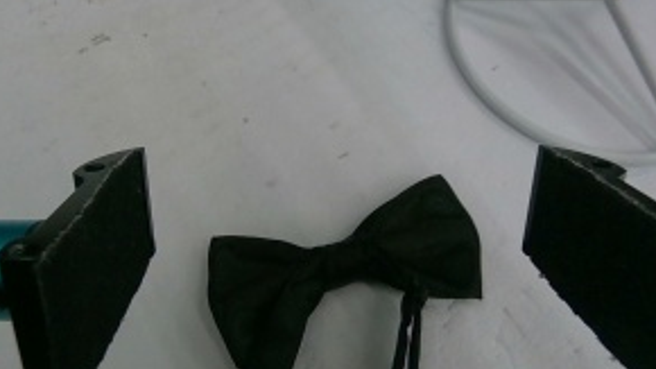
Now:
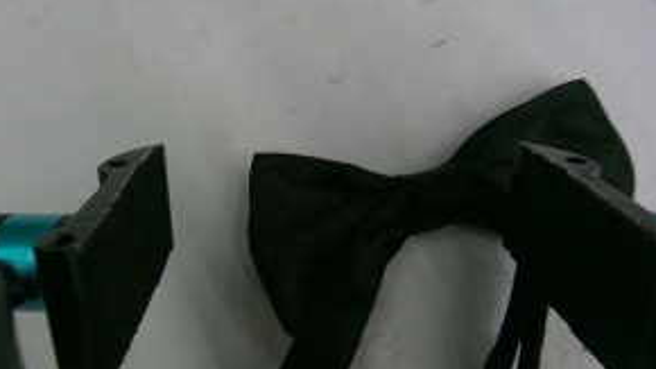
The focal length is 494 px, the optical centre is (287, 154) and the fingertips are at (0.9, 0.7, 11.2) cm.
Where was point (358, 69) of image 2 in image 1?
[287, 175]
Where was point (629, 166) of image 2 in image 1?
[476, 236]
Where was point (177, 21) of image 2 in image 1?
[154, 145]
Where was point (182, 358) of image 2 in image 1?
out of view
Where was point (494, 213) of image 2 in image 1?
[383, 270]
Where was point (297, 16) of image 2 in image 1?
[242, 139]
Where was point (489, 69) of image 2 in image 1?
[379, 170]
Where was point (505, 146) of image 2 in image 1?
[388, 223]
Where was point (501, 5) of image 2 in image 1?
[385, 127]
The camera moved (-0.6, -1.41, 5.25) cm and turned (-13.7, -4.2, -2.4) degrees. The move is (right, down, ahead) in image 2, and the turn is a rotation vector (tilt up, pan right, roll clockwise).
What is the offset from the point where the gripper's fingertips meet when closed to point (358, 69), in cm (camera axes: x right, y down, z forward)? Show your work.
Same point in image 1: (287, 175)
Lens distortion: small
Corrected for the turn = (287, 175) rotated by (13.7, 4.2, 2.4) degrees = (325, 56)
Parallax in x = 325 − 358 = -33 px
Pixels from centre = 325 − 287 = 38 px
Depth = (focal length × move right − pixels from centre × move ahead) / parallax = (494 × (-0.6) − 38 × 5.25) / (-33) = (-296.4 − 199.5) / (-33) = -495.9 / (-33) = 15.0 cm
Right of the camera = (x − centre x) × depth / focal length = (358 − 287) × 15.0 / 494 = 2.2 cm
Down from the camera = (y − centre y) × depth / focal length = (69 − 154) × 15.0 / 494 = -2.6 cm
Offset = (right, down, depth) − fingertips = (2.2, -2.6, 15.0) − (0.9, 0.7, 11.2) = (1.3, -3.3, 3.8) cm
Would the fingertips close on that exact spot? no
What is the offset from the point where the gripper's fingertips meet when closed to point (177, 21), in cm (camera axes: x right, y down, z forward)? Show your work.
Same point in image 1: (154, 145)
Lens distortion: small
Corrected for the turn = (154, 145) rotated by (13.7, 4.2, 2.4) degrees = (191, 20)
Parallax in x = 191 − 177 = 14 px
Pixels from centre = 191 − 287 = -96 px
Depth = (focal length × move right − pixels from centre × move ahead) / parallax = (494 × (-0.6) − (-96) × 5.25) / 14 = (-296.4 − (-504)) / 14 = 207.6 / 14 = 14.8 cm
Right of the camera = (x − centre x) × depth / focal length = (177 − 287) × 14.8 / 494 = -3.3 cm
Down from the camera = (y − centre y) × depth / focal length = (21 − 154) × 14.8 / 494 = -4.0 cm
Offset = (right, down, depth) − fingertips = (-3.3, -4.0, 14.8) − (0.9, 0.7, 11.2) = (-4.2, -4.7, 3.6) cm
Would the fingertips close on that exact spot? no
